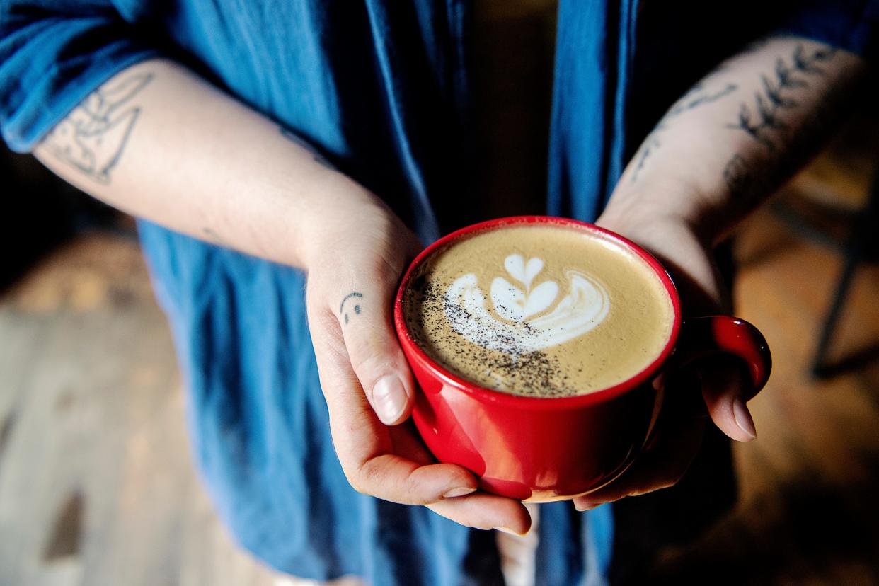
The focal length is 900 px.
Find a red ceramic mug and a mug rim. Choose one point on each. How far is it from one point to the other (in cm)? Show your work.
Red ceramic mug: pixel (560, 424), depth: about 33.1 cm
Mug rim: pixel (531, 400), depth: about 32.6 cm
Difference across the image: about 1.5 cm
Depth difference = 33.1 - 32.6 = 0.5 cm
Total distance = sqrt(difference across the image^2 + depth difference^2) = sqrt(1.5^2 + 0.5^2) = 1.6 cm
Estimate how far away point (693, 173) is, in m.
0.446
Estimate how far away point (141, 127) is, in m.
0.429
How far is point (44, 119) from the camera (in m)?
0.428
